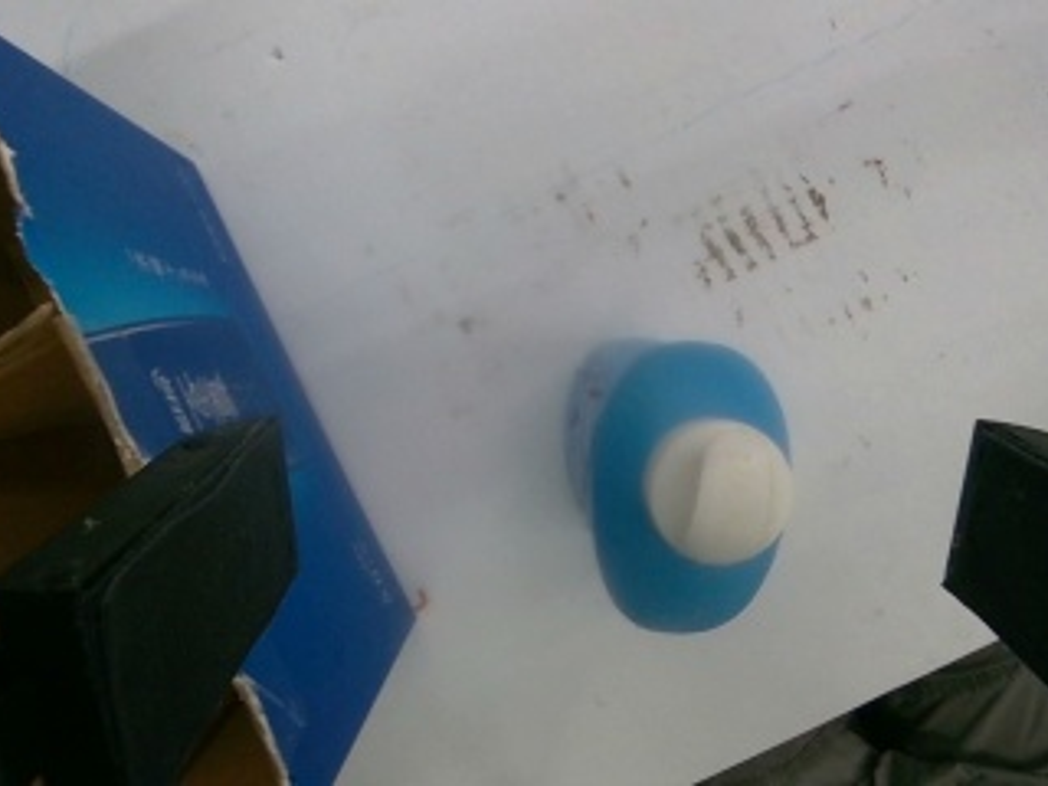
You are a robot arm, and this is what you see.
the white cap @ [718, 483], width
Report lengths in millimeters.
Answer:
That'd be about 32 millimeters.
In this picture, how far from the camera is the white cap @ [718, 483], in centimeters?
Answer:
Close to 15.2 centimeters.
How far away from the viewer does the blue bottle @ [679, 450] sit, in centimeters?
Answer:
I'd say 15.9 centimeters.
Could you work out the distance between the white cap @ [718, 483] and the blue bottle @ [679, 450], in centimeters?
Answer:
Close to 1.2 centimeters.
